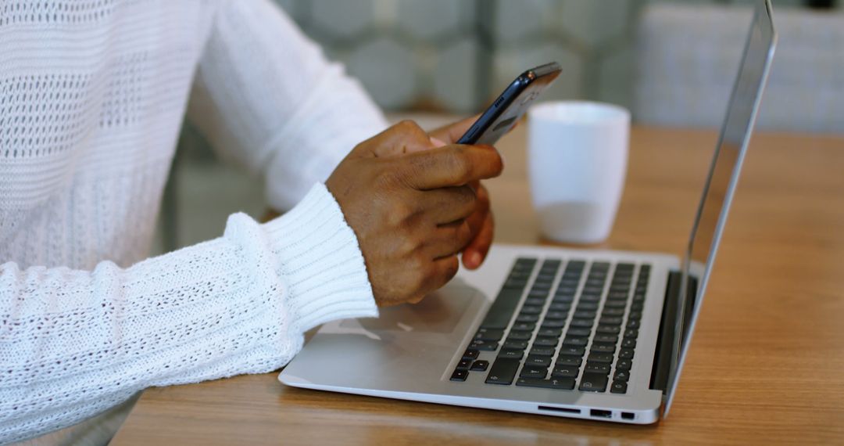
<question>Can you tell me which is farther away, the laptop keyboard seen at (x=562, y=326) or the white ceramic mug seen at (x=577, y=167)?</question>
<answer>the white ceramic mug</answer>
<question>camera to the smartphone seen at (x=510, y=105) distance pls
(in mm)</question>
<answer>826 mm</answer>
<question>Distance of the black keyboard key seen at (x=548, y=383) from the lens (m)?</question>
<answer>0.770 m</answer>
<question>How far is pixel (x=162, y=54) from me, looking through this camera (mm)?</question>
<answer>1032 mm</answer>
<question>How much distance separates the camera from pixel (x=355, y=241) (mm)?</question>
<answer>824 mm</answer>
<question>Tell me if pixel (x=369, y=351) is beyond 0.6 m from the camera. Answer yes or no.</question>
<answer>yes</answer>
